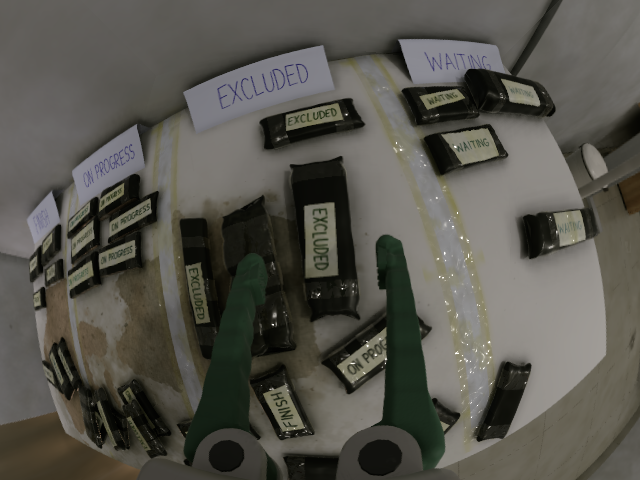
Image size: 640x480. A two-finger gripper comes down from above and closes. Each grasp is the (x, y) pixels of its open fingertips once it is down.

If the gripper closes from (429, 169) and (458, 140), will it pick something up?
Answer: No

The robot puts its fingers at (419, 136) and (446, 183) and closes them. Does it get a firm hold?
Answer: No

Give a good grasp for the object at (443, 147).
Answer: [[453, 127], [480, 174]]

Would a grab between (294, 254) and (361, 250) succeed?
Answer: Yes

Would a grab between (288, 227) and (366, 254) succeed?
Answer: Yes

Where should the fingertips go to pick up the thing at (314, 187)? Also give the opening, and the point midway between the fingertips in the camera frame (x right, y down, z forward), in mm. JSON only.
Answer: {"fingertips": [[290, 243], [362, 233]], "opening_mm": 74, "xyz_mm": [6, -1, 244]}

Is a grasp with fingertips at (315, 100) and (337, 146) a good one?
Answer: Yes

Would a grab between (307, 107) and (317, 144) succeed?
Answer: Yes

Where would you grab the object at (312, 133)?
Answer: [[309, 102], [313, 151]]

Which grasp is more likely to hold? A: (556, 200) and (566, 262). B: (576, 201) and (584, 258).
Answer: A

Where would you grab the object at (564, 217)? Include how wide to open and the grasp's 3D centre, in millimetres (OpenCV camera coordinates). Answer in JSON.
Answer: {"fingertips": [[554, 206], [566, 255]], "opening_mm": 71, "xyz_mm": [331, -12, 216]}

